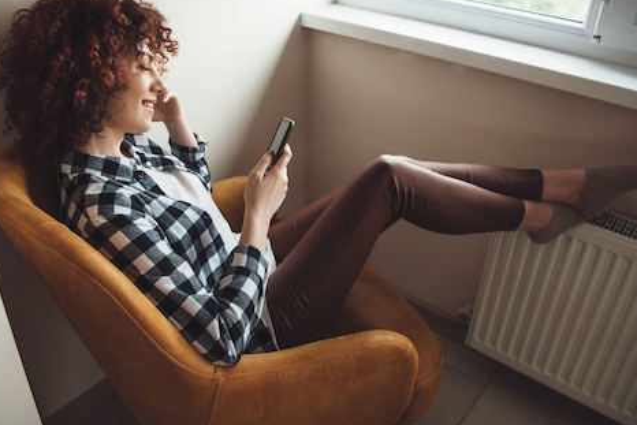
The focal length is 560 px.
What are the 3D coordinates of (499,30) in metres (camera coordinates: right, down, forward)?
(0.48, -0.49, 1.50)

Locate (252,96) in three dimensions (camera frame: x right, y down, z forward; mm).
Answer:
(-193, -338, 1617)

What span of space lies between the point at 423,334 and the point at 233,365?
464mm

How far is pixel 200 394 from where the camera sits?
2.95 feet

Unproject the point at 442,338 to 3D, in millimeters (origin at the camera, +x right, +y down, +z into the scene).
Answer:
(389, 395, 1809)

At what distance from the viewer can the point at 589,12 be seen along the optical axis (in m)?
1.37

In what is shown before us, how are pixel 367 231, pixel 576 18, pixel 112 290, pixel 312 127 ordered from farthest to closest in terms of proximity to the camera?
pixel 312 127 > pixel 576 18 > pixel 367 231 > pixel 112 290

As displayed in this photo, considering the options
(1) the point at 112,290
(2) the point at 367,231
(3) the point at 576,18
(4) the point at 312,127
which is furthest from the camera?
(4) the point at 312,127

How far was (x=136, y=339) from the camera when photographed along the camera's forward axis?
0.84m

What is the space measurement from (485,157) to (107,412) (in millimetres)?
1224

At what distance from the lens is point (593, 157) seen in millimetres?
1350

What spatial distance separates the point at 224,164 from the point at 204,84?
0.26m

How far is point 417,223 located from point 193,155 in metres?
0.54

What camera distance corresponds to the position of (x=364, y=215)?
47.6 inches

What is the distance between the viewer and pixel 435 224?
50.8 inches

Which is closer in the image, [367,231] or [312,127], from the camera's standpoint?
[367,231]

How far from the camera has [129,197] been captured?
96 cm

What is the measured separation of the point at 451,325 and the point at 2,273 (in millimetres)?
1284

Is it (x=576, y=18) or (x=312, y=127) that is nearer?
(x=576, y=18)

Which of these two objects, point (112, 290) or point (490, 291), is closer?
point (112, 290)

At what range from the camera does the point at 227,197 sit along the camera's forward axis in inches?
55.3

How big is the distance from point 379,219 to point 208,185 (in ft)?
1.34

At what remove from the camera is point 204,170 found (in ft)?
4.32
